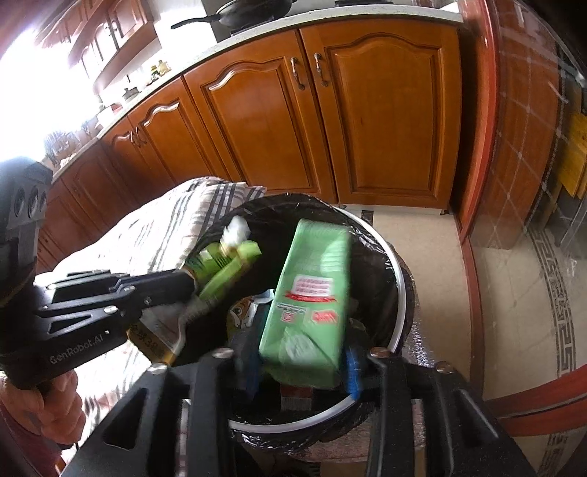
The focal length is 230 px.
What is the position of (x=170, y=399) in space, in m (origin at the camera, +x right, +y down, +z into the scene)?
(-0.044, 0.051, 0.056)

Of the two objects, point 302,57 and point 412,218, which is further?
point 412,218

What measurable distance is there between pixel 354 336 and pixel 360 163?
76.0 centimetres

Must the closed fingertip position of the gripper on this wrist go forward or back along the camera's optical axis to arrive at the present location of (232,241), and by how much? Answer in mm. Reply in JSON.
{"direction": "forward", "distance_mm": 57}

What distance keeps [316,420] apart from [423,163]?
0.800 meters

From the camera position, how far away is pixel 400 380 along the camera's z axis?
0.202ft

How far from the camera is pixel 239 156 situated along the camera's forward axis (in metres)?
0.839

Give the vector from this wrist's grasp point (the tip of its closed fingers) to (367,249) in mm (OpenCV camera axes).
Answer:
(58, -38, 58)

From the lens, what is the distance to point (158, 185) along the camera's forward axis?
1.093 m

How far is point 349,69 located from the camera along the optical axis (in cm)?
47.7

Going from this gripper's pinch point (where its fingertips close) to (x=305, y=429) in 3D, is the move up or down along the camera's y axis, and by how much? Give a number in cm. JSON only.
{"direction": "down", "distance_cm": 6.3}

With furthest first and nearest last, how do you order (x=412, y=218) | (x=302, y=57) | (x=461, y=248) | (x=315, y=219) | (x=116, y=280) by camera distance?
1. (x=412, y=218)
2. (x=461, y=248)
3. (x=302, y=57)
4. (x=315, y=219)
5. (x=116, y=280)

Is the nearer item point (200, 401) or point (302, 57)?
point (200, 401)

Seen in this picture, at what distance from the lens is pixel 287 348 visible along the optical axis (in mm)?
83

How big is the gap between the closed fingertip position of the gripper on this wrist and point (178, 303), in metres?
0.089

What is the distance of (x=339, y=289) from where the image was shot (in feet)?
0.329

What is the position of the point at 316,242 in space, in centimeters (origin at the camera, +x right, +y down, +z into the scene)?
(1.0, -0.5, 11.8)

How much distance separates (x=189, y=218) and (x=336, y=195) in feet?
2.231

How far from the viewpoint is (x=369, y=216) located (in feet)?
2.935

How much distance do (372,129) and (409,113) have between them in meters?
0.136

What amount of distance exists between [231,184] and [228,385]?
36.0 centimetres

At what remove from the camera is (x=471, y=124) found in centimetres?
48.1

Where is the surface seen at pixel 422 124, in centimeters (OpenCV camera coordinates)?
(38.5, -39.2, 54.2)

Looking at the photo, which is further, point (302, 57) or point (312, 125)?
point (312, 125)

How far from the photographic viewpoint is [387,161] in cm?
69.7

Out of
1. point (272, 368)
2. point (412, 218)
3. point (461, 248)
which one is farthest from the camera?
point (412, 218)

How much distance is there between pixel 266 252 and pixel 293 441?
0.585 feet
